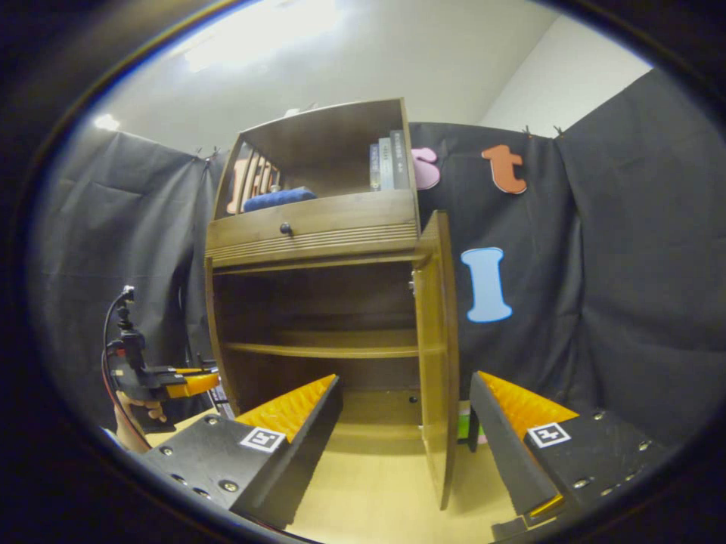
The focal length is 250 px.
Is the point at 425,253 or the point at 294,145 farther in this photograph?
the point at 294,145

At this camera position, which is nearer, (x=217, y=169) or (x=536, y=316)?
(x=536, y=316)

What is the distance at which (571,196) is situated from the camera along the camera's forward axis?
75.7 cm

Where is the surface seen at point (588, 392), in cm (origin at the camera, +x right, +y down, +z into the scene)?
(92.0, 59.0, 55.5)

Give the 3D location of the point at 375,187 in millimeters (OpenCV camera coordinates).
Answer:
(29, -274, 651)

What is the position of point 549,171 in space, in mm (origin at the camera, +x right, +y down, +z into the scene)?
(866, -574, 814)

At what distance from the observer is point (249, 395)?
61.9 cm

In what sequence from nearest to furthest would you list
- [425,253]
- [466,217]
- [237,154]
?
[425,253], [237,154], [466,217]

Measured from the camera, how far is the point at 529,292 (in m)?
0.77

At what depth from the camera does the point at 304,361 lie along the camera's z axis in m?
0.88

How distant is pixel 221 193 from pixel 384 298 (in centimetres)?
70.5

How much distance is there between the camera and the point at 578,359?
0.67m

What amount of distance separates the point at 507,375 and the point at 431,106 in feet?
8.65

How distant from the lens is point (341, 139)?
0.82m

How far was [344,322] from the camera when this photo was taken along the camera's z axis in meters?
0.90

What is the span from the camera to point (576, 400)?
598mm

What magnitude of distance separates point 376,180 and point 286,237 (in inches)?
12.47

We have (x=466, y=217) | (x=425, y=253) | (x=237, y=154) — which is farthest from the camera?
(x=466, y=217)

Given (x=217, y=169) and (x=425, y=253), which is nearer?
(x=425, y=253)

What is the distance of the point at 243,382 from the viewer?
2.043 ft

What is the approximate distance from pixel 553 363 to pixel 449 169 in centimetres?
105.0

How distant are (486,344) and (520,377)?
0.25 metres

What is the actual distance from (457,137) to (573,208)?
66.9 centimetres
